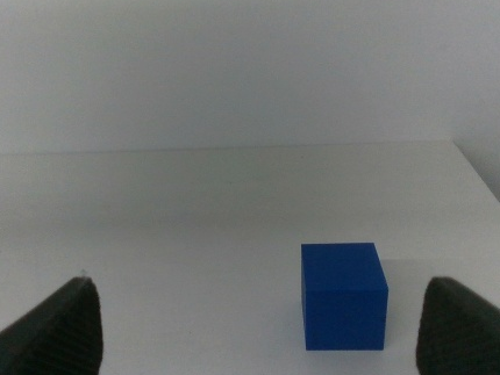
the blue cube, width
(in cm) -> about 5.1 cm
